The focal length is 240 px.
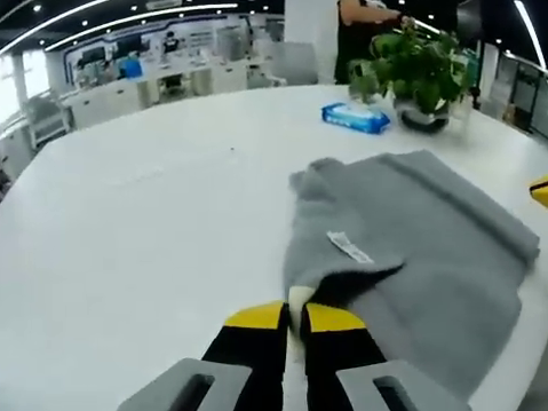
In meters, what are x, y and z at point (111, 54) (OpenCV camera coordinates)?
(-3.565, -3.183, 3.578)

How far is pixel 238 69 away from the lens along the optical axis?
2371mm

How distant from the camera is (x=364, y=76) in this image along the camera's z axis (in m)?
0.567

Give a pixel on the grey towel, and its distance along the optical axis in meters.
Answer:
(419, 245), 0.234 meters

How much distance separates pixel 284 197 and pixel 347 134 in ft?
0.972

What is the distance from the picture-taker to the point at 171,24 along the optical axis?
13.391 ft

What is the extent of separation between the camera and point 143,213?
31.3 cm

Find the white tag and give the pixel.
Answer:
(350,246)

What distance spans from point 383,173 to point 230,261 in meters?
0.280

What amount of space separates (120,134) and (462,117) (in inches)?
40.81

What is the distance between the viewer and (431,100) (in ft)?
1.553

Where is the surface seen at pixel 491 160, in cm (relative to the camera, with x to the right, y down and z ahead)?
(60.3, -12.4, 46.7)

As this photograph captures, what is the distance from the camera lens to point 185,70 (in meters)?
2.333

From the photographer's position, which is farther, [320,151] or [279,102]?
[279,102]

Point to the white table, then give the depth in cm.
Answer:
(119, 245), 26.3 cm

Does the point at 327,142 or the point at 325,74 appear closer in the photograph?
the point at 327,142

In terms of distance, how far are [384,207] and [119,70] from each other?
5.542 m

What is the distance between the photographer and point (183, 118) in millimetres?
663

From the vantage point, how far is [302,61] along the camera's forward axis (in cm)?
209.1

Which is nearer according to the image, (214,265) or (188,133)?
(214,265)
